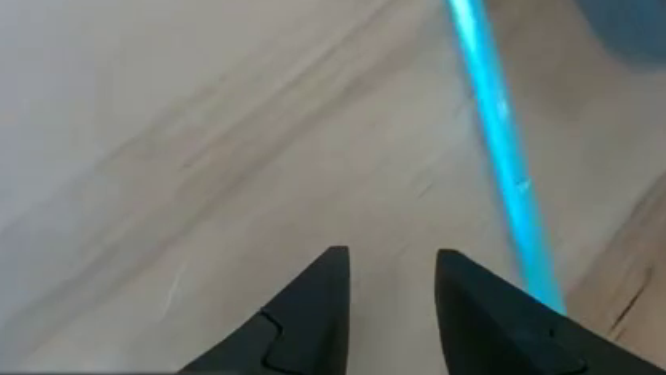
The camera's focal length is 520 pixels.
**Question:** Would you say pixel (427, 326) sits under 3 inches away from the camera? (Y/N)
**Answer:** N.

**Question:** Find out if pixel (387, 133) is farther than 10 inches from the camera
(Y/N)
**Answer:** N.

**Question:** Is pixel (122, 331) nearer to the camera than pixel (655, 254), or the other way round?
**Answer:** Pixel (122, 331).

**Question:** Guess how far pixel (106, 228) is from the lens.
**Answer:** 4.3 inches.

**Question:** How far is pixel (569, 190) from me, looking through this camera?
**Answer:** 5.1 inches.

